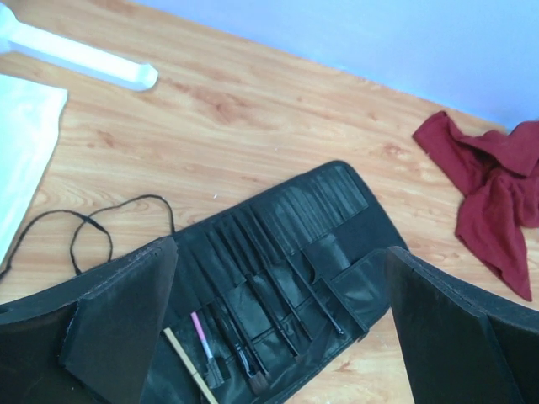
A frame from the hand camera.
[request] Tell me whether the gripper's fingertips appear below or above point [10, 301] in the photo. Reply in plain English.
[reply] The gripper's fingertips appear above point [10, 301] in the photo.
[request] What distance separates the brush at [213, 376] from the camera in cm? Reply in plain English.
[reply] It's roughly 38 cm from the lens.
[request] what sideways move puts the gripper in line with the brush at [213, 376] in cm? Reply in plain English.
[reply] Roughly 7 cm left for the brush at [213, 376].
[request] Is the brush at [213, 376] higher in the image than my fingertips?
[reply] No.
